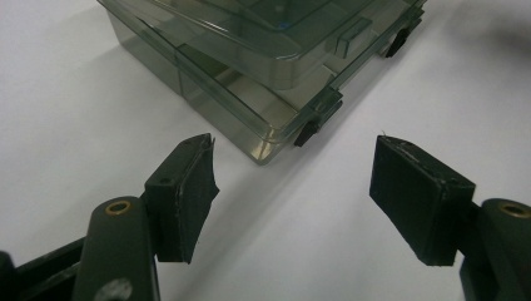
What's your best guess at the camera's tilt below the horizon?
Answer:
Approximately 60 deg.
